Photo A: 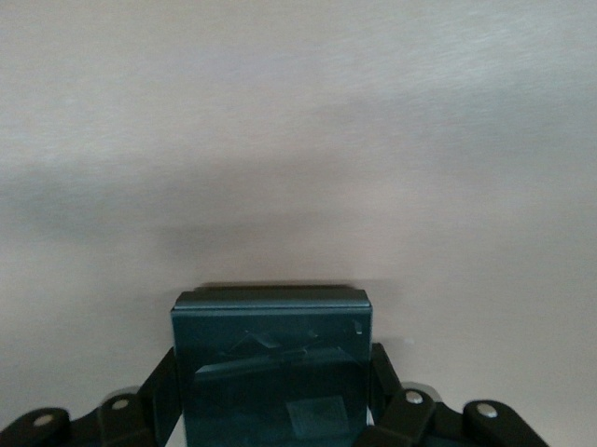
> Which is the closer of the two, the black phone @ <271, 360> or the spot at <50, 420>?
the spot at <50, 420>
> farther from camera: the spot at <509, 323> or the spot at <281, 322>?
the spot at <509, 323>
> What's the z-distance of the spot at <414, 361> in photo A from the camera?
15.4 cm
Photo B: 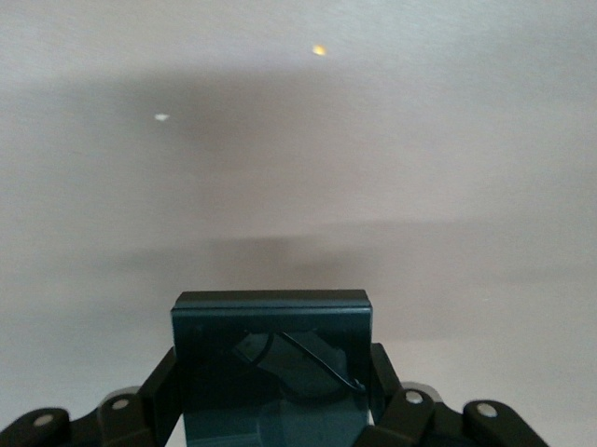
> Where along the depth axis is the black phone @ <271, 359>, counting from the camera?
12.7 cm
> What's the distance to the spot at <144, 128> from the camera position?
18.1 cm
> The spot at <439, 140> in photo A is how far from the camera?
13.3 cm
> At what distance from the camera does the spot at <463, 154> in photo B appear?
18.6 cm
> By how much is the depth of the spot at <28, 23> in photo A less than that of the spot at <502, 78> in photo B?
4.9 cm
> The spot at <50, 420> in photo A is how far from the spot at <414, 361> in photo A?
13.0 cm
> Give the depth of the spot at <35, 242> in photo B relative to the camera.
20.8 cm
